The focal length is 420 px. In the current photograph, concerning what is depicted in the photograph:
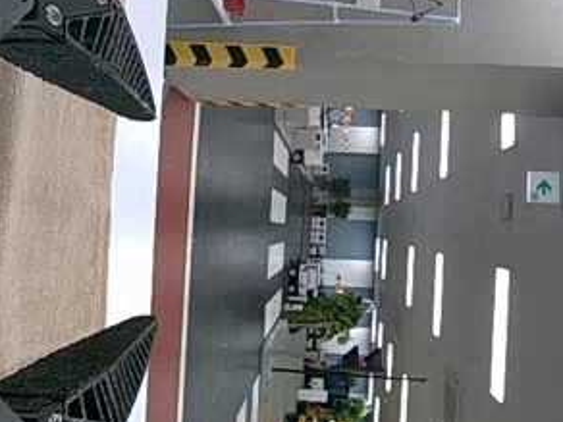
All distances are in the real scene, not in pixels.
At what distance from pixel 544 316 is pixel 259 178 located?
383.6cm

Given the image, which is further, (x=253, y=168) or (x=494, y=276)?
(x=253, y=168)

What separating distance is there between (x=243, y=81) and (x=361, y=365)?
5311 mm

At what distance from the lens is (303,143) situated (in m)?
8.604

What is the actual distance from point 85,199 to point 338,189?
31.286 ft

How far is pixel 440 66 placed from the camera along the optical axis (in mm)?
2091

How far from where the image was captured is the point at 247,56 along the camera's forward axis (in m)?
2.213

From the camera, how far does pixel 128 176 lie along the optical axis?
0.523m

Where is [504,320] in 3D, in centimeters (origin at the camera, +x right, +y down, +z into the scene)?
(210.0, 103.9, 375.2)

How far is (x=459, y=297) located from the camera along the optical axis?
5.189 meters

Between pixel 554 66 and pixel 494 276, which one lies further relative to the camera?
pixel 494 276

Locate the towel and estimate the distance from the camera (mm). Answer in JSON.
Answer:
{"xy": [49, 218], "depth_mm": 375}

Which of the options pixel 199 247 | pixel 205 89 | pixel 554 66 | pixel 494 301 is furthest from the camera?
pixel 494 301

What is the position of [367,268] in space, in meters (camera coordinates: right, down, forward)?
(1.996, 1.342, 9.556)

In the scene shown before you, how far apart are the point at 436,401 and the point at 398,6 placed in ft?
18.827

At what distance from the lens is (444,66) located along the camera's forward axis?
6.848ft

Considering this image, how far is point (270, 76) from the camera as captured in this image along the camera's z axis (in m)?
2.388

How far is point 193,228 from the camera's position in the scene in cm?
337.4
